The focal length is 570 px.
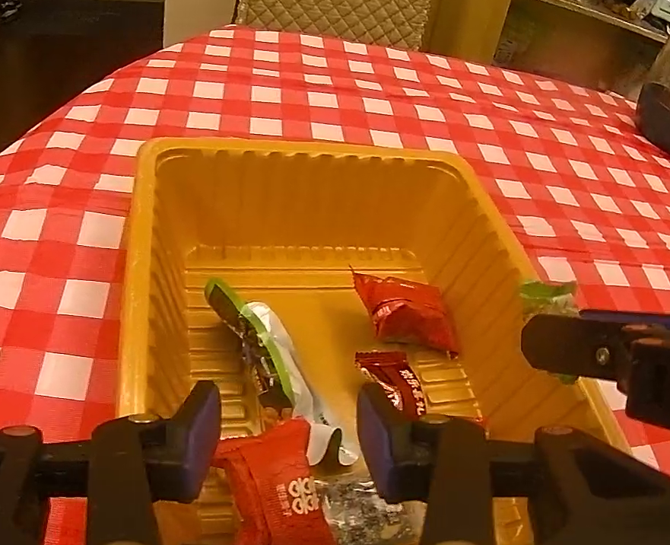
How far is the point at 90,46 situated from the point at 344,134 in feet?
7.566

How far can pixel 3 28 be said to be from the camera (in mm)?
2334

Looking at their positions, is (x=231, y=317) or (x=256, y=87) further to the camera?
(x=256, y=87)

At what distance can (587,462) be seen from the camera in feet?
0.284

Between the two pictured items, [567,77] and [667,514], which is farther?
[567,77]

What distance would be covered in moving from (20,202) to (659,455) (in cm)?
46.5

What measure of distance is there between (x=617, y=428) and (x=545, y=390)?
0.047 meters

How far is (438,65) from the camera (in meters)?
0.690

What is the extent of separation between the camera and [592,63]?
1482 millimetres

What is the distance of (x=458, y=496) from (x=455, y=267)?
0.292 metres

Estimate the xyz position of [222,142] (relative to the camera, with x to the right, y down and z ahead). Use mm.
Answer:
(-69, -81, 341)

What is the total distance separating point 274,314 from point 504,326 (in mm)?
130

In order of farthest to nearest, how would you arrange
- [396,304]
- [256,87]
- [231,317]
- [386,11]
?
[386,11], [256,87], [396,304], [231,317]

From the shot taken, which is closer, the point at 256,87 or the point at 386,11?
the point at 256,87

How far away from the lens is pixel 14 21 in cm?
239.8

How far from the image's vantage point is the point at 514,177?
517mm

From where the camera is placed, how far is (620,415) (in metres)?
0.328

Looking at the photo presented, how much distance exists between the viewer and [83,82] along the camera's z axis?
2030 mm

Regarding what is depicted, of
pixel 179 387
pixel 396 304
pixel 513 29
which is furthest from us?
pixel 513 29

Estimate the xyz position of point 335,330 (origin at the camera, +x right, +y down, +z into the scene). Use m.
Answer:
(0.000, 0.035, 0.338)

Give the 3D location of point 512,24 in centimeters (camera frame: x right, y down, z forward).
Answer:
(50.9, -68.5, 142.7)

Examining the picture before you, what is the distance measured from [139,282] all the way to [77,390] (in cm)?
7.7

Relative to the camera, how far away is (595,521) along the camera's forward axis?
0.065 meters
